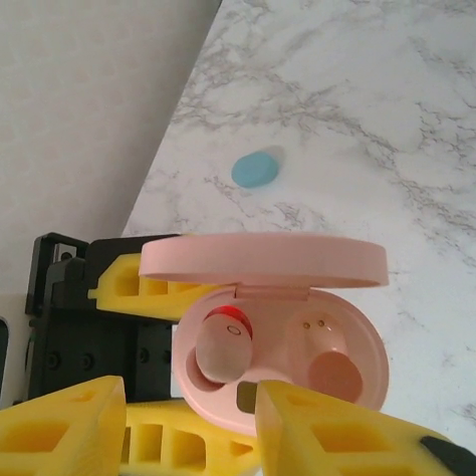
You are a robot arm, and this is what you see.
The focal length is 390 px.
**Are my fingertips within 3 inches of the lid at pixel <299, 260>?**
Yes

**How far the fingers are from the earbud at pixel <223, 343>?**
0.6 inches

